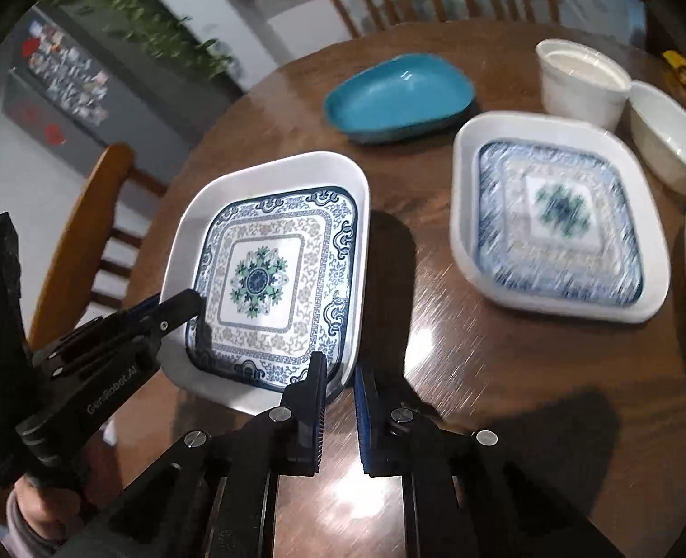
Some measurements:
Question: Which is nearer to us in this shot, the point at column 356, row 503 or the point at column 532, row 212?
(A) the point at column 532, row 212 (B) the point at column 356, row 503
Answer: B

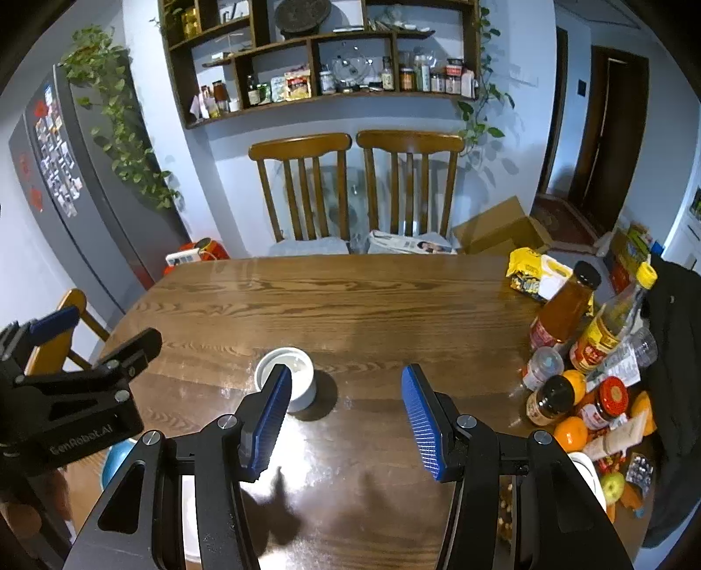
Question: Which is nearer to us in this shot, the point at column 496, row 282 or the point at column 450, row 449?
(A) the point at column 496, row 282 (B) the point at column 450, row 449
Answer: B

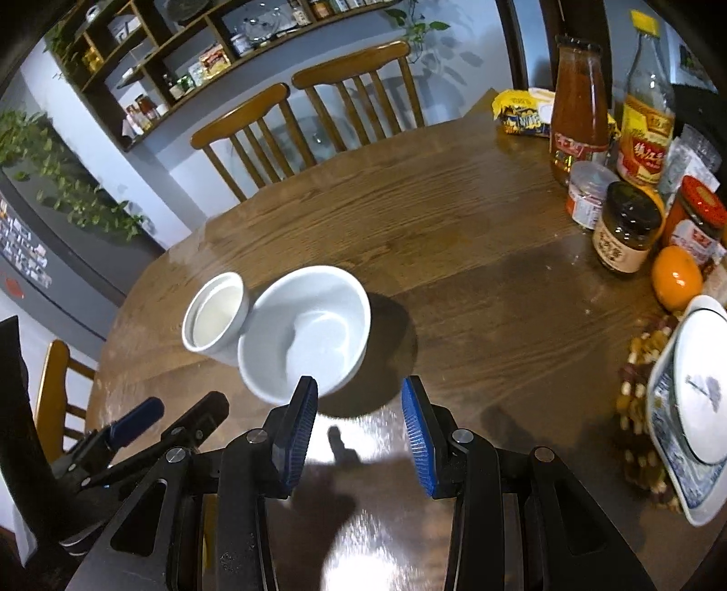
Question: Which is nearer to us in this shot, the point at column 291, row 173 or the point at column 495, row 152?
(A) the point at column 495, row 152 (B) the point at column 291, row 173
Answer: A

